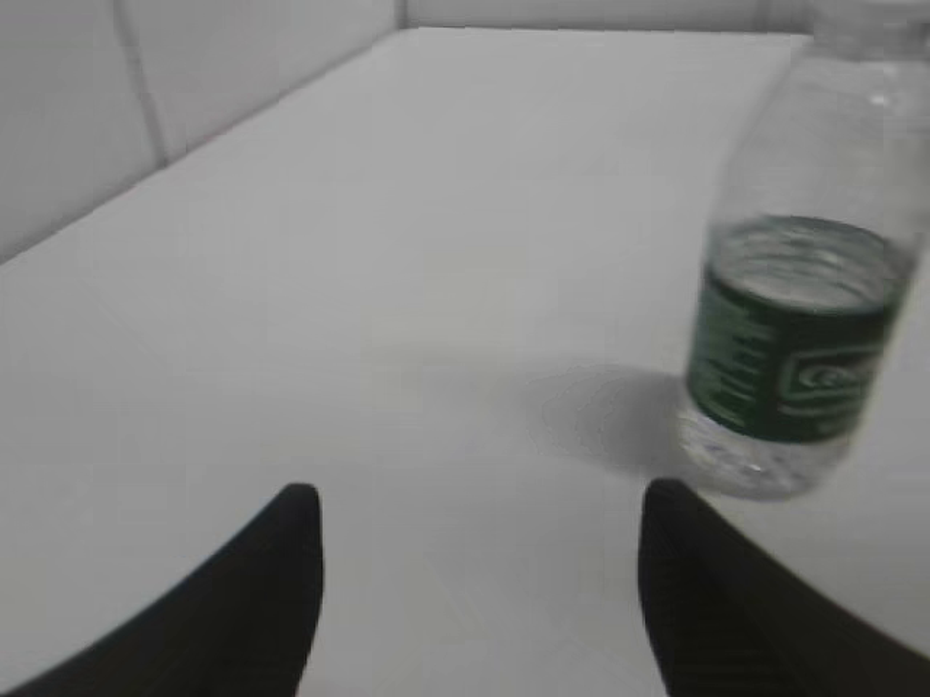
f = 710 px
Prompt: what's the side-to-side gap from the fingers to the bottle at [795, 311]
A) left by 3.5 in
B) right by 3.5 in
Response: B

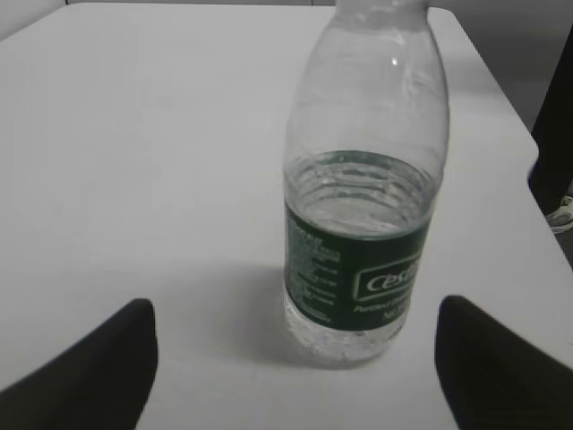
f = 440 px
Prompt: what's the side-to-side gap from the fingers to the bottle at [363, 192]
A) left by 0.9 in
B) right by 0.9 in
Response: B

